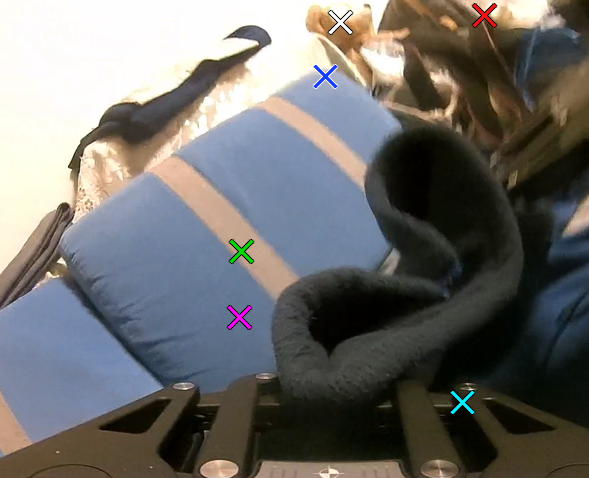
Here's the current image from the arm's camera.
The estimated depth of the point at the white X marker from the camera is 90 cm.
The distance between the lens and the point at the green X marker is 47 cm.
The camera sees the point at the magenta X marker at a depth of 44 cm.
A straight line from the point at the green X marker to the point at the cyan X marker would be 40 cm long.
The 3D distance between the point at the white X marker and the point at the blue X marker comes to 38 cm.
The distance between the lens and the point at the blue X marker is 66 cm.
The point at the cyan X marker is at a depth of 8 cm.
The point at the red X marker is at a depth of 60 cm.
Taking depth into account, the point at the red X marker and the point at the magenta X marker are 75 cm apart.
